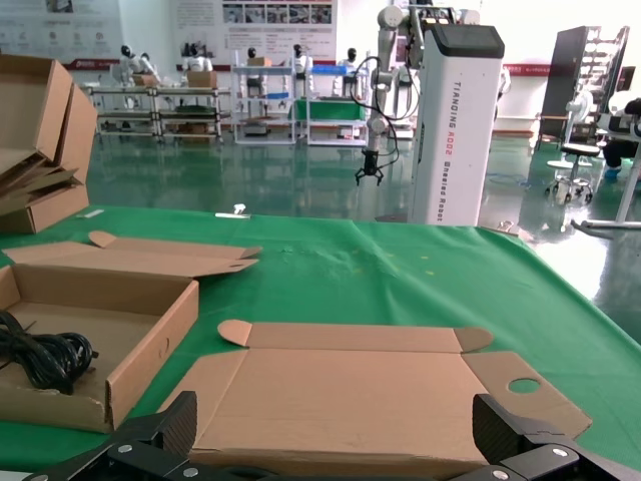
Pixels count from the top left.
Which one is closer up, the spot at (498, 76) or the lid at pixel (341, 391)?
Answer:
That would be the lid at pixel (341, 391).
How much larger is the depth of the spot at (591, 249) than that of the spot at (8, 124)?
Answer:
2.03 m behind.
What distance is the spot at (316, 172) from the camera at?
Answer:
The spot at (316, 172) sits about 4.50 m away.
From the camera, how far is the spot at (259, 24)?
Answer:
I'd estimate 5.96 m.
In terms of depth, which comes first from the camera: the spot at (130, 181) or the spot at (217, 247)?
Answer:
Going with the spot at (217, 247).
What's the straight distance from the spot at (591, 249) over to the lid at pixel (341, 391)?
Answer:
The distance is about 3.07 m.
